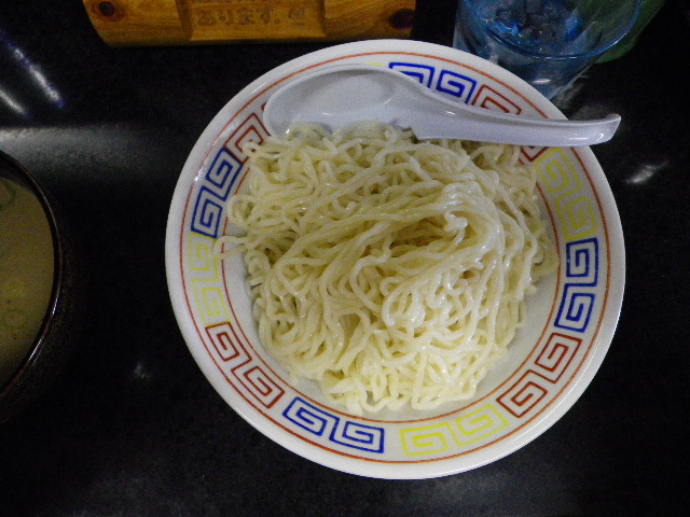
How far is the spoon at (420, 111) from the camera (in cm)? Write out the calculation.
Opposite edges: (268, 100), (620, 117)
True size across the line of sight ≈ 17.5 cm
Size in the image = √((620 - 268)² + (117 - 100)²) = 352 px
Focal length ≈ 560 px
Depth = focal length × true size / size in the image = 560 × 17.5 / 352 = 27.8 cm
